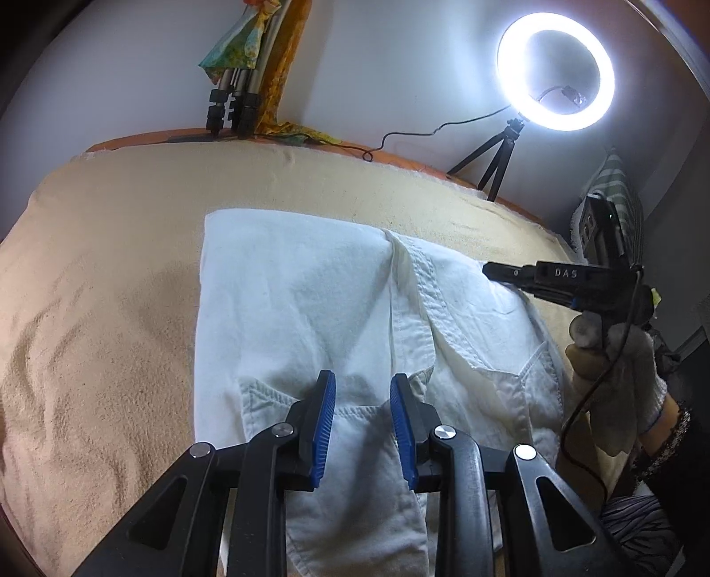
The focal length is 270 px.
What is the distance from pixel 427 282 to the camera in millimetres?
182

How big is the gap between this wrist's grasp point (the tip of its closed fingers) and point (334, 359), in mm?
15

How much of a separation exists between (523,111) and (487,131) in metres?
0.104

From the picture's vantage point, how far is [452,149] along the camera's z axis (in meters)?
0.475

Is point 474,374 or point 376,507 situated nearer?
point 376,507

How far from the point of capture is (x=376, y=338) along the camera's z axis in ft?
0.499

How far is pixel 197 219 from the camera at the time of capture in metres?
0.199

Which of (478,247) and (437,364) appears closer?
(437,364)

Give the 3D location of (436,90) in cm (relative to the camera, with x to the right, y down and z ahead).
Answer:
(14.1, -38.4, 35.9)

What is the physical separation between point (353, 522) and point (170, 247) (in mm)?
218

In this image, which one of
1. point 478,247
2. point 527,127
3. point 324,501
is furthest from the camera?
point 527,127

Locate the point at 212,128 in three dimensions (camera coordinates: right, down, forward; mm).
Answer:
(-212, -259, 293)

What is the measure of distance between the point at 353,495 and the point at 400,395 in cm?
5.1

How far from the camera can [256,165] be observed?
271 mm

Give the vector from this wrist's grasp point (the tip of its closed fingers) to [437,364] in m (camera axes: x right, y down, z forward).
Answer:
(0.047, -0.001, 0.023)

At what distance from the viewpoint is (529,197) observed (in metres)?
0.624

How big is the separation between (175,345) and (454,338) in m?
0.174

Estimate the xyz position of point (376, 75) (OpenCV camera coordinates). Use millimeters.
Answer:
(30, -376, 326)

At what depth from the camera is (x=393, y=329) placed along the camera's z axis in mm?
159

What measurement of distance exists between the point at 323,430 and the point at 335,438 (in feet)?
0.107

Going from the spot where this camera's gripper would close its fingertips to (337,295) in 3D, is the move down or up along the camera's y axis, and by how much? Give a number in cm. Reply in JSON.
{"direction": "up", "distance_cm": 4.1}

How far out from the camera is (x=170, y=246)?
0.175 meters

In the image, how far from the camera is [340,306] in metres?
0.155

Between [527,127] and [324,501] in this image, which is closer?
[324,501]

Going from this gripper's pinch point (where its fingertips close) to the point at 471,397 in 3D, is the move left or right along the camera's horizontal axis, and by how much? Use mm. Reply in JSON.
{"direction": "right", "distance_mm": 67}

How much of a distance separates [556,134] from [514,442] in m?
0.725

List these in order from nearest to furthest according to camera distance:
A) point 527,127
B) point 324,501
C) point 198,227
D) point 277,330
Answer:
point 324,501 < point 277,330 < point 198,227 < point 527,127
